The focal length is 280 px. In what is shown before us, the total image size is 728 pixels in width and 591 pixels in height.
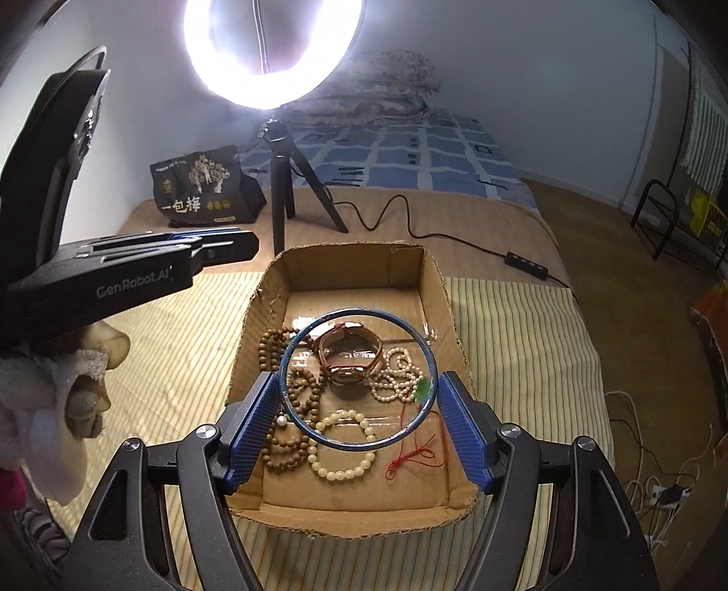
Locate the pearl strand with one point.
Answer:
(396, 382)

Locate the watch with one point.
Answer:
[351, 359]

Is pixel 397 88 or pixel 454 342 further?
pixel 397 88

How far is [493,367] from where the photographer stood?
0.249 m

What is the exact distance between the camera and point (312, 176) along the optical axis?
0.354m

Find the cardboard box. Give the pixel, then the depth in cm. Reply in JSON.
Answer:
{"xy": [437, 291], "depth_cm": 25.7}

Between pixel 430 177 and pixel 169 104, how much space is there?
2.622 ft

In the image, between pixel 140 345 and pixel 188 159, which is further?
pixel 188 159

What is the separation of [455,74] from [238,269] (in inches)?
55.99

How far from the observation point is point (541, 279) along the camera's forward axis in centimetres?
33.4

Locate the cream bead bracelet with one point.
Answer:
(338, 476)

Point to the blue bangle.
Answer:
(358,382)

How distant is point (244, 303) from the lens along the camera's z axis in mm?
328

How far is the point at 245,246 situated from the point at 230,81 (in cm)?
26.8

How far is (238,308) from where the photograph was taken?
323 mm

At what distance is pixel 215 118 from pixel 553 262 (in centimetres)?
109.9

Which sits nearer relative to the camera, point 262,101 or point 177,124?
point 262,101

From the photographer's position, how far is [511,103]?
1026mm

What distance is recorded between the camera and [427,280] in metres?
0.282

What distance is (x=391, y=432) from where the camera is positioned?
215mm

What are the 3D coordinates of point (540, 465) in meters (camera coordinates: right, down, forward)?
(0.050, 0.045, 0.055)

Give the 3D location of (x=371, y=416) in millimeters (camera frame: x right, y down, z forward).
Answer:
(11, 99, 228)
